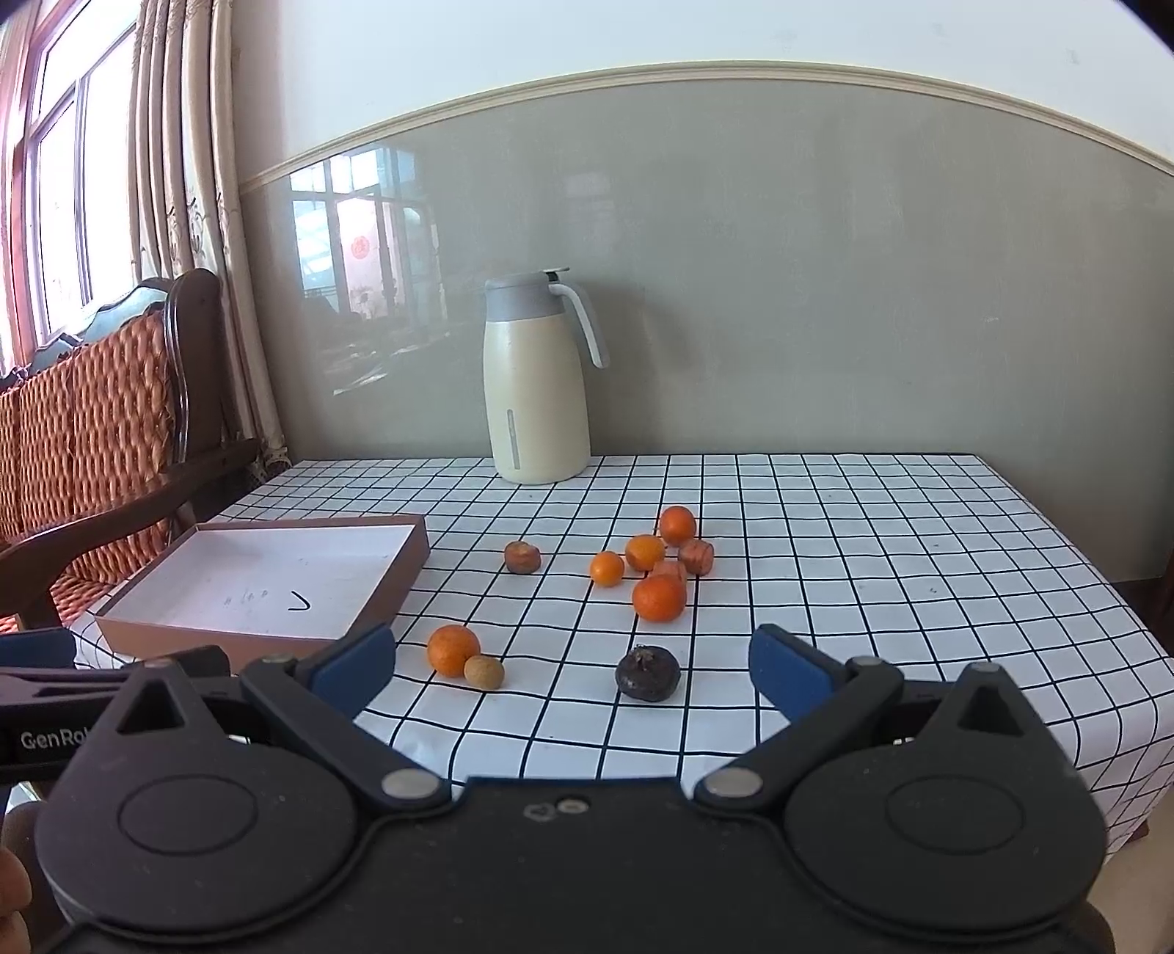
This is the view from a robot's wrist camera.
**Question:** If y increases upward from the bottom of the image, is the y of the dark wrinkled fruit at 648,676 minus the y of the cream thermos jug positive or negative?
**Answer:** negative

**Question:** For an observer way out past the dark wrinkled fruit at 648,676 and the cream thermos jug, facing the camera, which would be the background object, the dark wrinkled fruit at 648,676 or the cream thermos jug?
**Answer:** the dark wrinkled fruit

**Question:** By the rule that equal-sized things look smaller with distance, which of two equal-sized objects at these positions would seem smallest, the small tan fruit at 485,672 or the cream thermos jug?
**Answer:** the cream thermos jug

